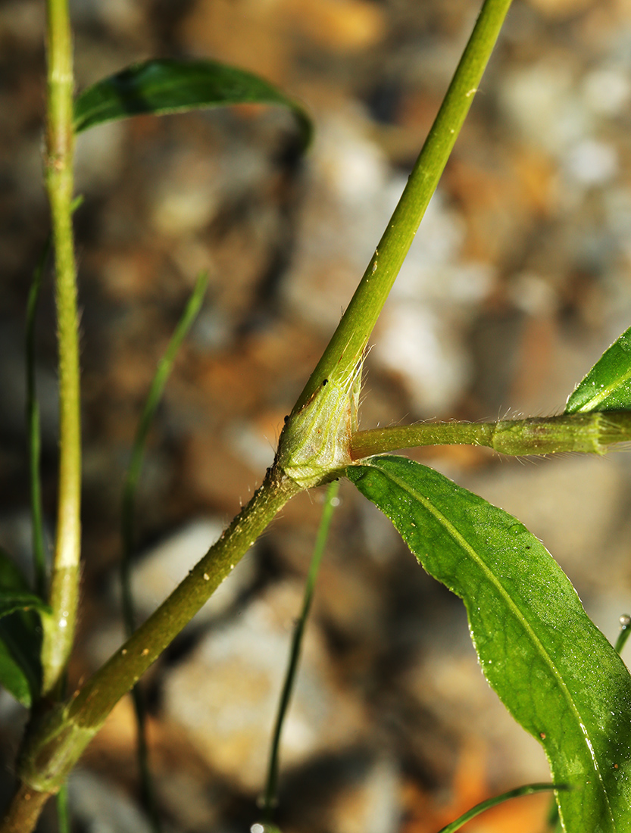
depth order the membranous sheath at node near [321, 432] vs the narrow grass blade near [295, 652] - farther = narrow grass blade
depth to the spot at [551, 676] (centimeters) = 6.8
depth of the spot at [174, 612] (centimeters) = 7.2
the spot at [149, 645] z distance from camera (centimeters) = 7.2
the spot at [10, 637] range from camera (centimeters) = 8.5
